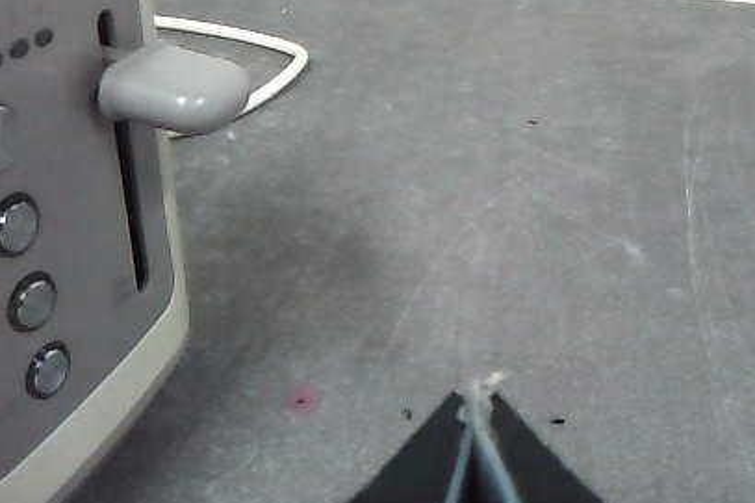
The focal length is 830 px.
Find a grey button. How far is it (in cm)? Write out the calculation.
Pixel: (51, 364)
Opposite edges: (48, 346), (48, 396)
Size in the image = 396 - 346 = 50 px
Real size ≈ 1.3 cm
Distance = focal length × real size / size in the image = 830 × 1.3 / 50 = 21.6 cm
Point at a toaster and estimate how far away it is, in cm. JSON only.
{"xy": [34, 91], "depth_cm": 17.8}
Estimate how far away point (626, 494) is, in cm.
26.9
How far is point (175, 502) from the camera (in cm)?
25.0
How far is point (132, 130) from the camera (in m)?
0.21
